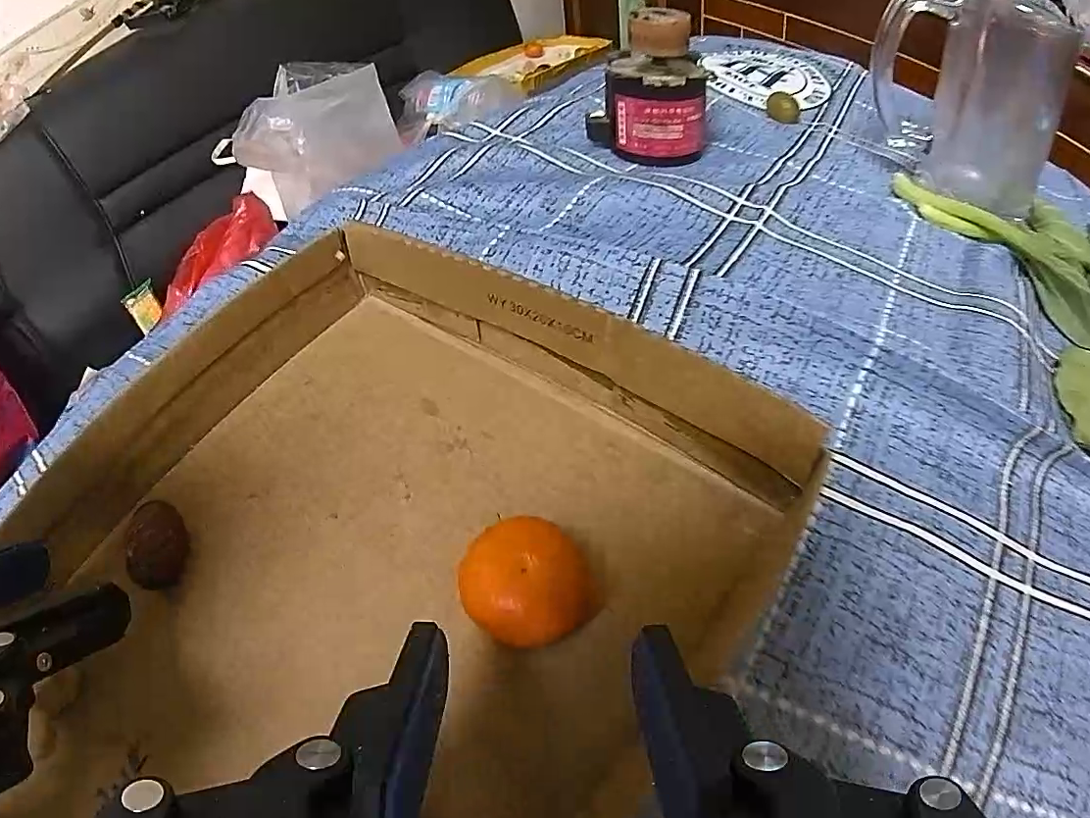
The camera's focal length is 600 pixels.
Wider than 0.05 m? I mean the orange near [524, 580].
no

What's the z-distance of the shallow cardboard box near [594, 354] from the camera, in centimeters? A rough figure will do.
19

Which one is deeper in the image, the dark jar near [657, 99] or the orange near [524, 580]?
dark jar

